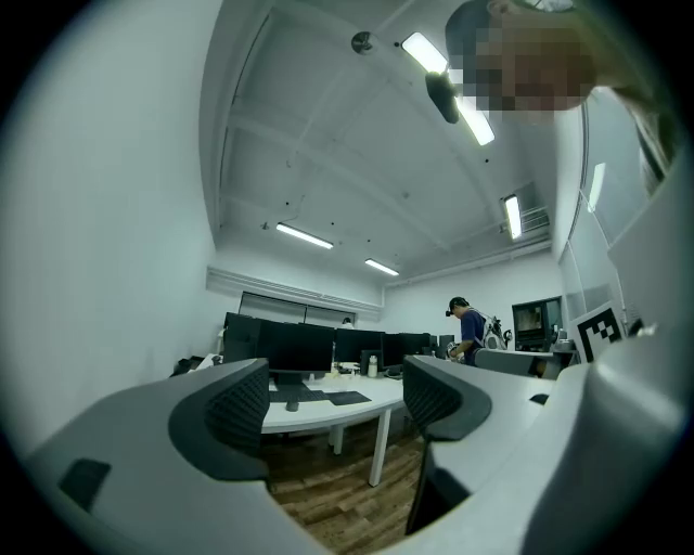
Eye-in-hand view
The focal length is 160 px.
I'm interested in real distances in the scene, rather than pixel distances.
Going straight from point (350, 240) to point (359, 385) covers 3.42 meters.
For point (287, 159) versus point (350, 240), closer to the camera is point (287, 159).
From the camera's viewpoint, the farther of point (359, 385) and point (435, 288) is point (435, 288).
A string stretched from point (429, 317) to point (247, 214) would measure 5.35 meters.
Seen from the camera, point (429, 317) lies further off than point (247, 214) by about 1.02 meters.
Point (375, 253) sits 4.55 meters from the camera.
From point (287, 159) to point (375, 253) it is 3.31 meters.
